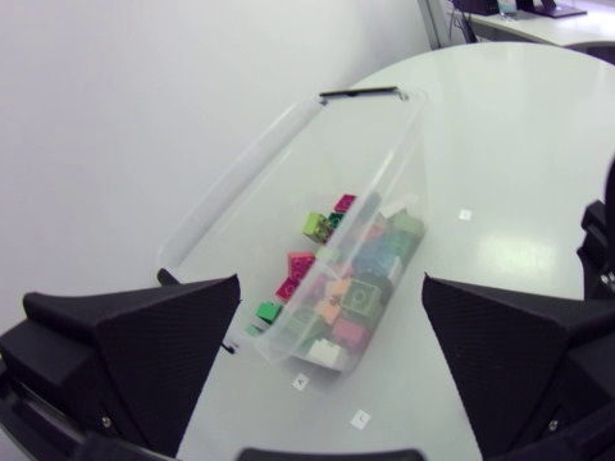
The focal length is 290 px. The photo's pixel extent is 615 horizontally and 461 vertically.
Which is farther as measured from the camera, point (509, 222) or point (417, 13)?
point (417, 13)

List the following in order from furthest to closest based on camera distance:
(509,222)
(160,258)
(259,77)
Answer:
1. (259,77)
2. (509,222)
3. (160,258)

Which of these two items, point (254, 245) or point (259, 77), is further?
point (259, 77)

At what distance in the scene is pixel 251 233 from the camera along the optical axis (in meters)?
0.34

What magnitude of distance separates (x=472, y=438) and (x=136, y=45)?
0.73 metres

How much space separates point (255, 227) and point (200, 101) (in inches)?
13.71

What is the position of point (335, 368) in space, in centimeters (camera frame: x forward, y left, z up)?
(27.1, -2.6, -14.0)

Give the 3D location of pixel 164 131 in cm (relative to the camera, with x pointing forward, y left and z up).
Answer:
(48.6, 27.7, 18.3)

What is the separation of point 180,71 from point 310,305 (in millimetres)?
527

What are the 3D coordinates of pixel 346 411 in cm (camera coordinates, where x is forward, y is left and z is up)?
(26.1, -3.7, -19.1)

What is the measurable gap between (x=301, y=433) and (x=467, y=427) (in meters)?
0.17

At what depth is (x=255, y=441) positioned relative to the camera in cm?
27.3

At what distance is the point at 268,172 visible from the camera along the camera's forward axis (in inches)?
13.48

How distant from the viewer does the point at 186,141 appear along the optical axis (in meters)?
0.53

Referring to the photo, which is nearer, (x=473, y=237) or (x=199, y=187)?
(x=473, y=237)

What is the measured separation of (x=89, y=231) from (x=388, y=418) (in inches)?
21.29

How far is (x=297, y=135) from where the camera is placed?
1.190 ft

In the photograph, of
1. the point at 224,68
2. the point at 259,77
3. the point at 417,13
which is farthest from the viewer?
the point at 417,13

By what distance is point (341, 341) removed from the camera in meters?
0.25

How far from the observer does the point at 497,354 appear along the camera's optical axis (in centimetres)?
5.1

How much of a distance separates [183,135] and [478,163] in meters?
0.54

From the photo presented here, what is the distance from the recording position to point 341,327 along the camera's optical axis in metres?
0.24

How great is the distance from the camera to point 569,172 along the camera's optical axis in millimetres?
289
